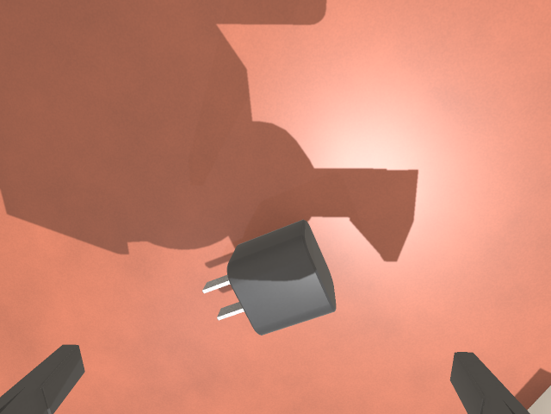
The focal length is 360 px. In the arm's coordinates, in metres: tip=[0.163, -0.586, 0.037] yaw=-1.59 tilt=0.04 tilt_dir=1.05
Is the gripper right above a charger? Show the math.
Charger: at (278, 279)
Going straight down, the gripper lands at: (271, 307)
Offset right in the picture ≈ 0.003 m
Offset up in the picture ≈ 0.011 m
Picture right, in the arm's axes = (cos(yaw), sin(yaw)) = (cos(-1.59), sin(-1.59)) = (-0.019, -1.000)
Picture up, in the arm's axes = (-sin(yaw), cos(yaw)) = (1.000, -0.019)
Move = offset right · picture right + offset up · picture up = 0.003 · (-0.019, -1.000) + 0.011 · (1.000, -0.019) = (0.011, -0.003) m
New position = tip + move = (0.163, -0.586) + (0.011, -0.003) = (0.174, -0.589) m
Length of the move = √(0.011² + (-0.003)²) = 0.011 m
Lined up (within 0.02 m)? 0.011 < 0.02, so yes
